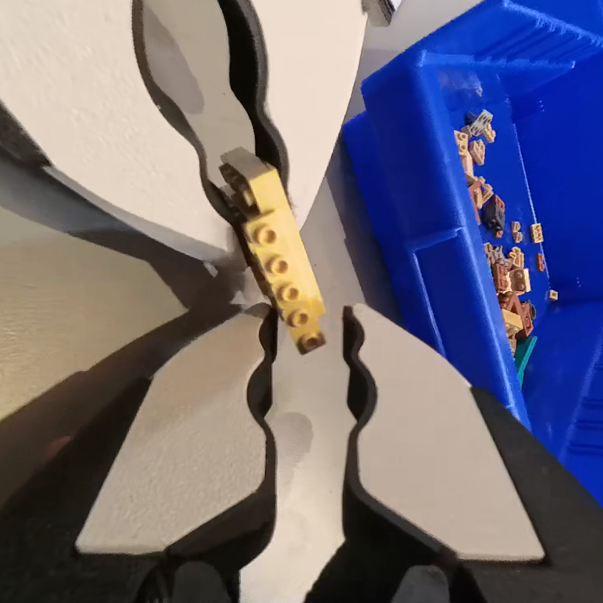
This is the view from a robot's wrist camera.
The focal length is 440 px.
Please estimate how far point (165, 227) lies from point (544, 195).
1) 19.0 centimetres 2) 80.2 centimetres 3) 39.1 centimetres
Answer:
3)
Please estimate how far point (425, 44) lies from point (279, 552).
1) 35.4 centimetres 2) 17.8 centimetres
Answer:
2)
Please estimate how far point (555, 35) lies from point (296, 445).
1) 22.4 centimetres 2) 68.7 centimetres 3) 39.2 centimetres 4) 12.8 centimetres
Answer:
1)
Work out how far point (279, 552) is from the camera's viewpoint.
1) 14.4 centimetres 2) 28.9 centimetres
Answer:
1)
